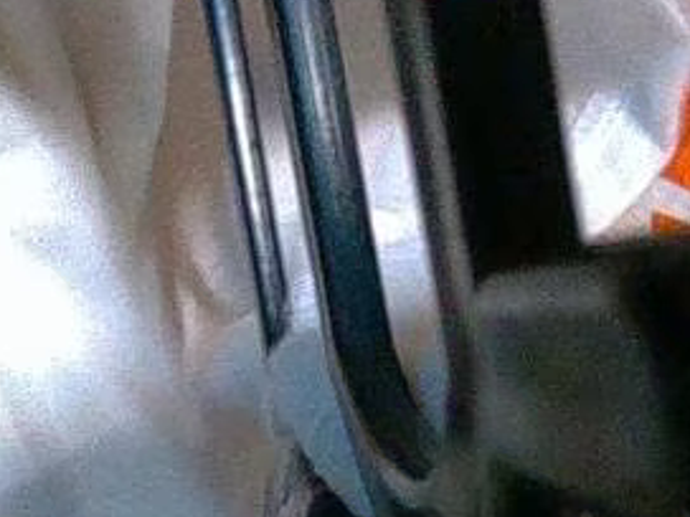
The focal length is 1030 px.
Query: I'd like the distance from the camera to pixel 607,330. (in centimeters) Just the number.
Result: 5.3
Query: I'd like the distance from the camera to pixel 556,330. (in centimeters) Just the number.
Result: 5.5
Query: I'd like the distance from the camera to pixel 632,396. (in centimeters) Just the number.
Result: 5.1
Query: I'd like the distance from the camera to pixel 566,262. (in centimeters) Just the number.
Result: 5.8
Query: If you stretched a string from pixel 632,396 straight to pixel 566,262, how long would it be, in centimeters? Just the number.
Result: 1.0
